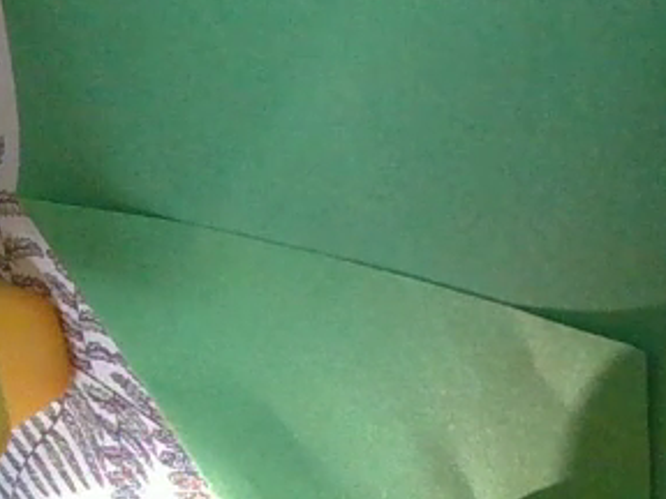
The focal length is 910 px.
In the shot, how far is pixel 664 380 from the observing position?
0.072 meters

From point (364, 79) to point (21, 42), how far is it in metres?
0.061

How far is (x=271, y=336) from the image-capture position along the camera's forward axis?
10.4 cm

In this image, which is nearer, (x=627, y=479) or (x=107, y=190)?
(x=627, y=479)

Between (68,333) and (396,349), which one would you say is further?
(68,333)

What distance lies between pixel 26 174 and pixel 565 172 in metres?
0.087

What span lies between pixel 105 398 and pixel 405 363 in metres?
0.061

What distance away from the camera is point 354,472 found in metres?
0.101

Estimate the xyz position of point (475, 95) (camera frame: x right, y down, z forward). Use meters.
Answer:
(0.012, -0.013, 0.077)

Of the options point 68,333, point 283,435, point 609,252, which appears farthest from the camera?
point 68,333

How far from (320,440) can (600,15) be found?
0.190 feet

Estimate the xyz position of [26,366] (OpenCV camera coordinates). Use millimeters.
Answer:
(-44, 17, 136)

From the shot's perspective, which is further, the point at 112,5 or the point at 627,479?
the point at 112,5

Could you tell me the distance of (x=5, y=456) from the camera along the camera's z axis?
0.544ft

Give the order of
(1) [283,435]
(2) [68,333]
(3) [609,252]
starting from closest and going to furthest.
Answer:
(3) [609,252] → (1) [283,435] → (2) [68,333]

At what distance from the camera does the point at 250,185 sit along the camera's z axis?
0.100 m

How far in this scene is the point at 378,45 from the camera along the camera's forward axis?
0.083m

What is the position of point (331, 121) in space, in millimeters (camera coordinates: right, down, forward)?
(0, -13, 89)

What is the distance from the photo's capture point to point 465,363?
8.5cm

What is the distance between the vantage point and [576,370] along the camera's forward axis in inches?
3.00

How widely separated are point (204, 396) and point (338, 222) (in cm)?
3.6

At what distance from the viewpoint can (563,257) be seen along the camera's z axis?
7.5 centimetres
